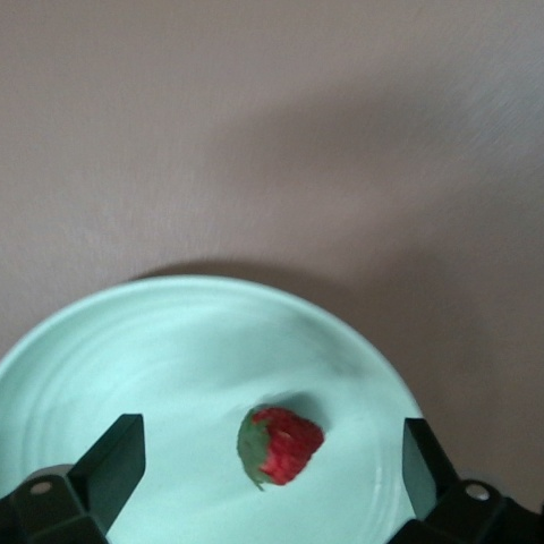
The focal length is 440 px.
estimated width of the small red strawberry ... 0.03 m.
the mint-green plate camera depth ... 0.19 m.
